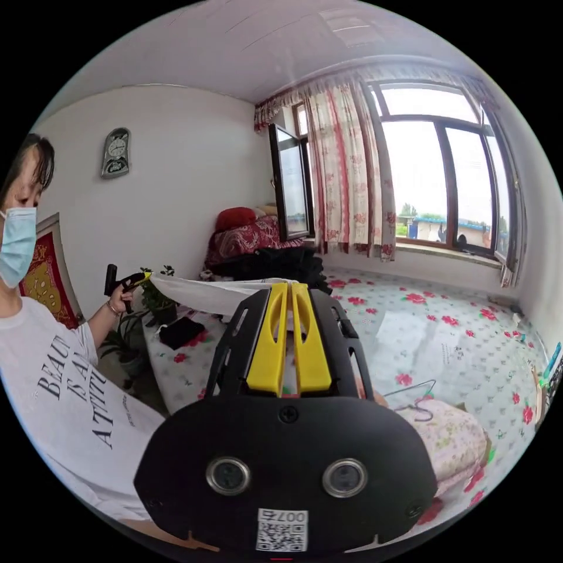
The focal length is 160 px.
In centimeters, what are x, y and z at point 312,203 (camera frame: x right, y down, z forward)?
(33.0, -91.8, 166.3)

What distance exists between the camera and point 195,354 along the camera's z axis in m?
0.787

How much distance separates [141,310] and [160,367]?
0.798 metres

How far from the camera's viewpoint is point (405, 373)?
0.539 metres

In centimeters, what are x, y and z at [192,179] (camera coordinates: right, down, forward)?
(-89.4, -105.8, 127.4)

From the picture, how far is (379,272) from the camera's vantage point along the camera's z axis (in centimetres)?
148.7

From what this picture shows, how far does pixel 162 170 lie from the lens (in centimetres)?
102.9

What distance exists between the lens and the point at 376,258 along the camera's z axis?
1.455 metres

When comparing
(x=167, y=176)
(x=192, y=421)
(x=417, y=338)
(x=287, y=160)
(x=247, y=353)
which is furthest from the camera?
(x=287, y=160)

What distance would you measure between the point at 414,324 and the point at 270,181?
2.213 meters

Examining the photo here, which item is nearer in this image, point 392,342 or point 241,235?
point 392,342

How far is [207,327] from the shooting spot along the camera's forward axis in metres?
1.023

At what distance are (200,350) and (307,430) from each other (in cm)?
97.0

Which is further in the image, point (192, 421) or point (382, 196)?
point (382, 196)

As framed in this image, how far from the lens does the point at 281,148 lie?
1419 millimetres

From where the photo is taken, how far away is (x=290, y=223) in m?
1.728

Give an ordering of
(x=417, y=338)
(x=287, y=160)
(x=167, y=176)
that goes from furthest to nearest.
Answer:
1. (x=287, y=160)
2. (x=167, y=176)
3. (x=417, y=338)

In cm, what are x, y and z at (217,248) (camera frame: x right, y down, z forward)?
(-65.4, -37.5, 154.6)

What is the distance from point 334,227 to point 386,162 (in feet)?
2.708

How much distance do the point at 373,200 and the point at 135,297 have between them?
228.6 centimetres

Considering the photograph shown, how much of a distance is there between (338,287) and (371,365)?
2.786ft

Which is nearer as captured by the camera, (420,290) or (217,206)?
(420,290)

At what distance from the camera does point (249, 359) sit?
0.221 feet
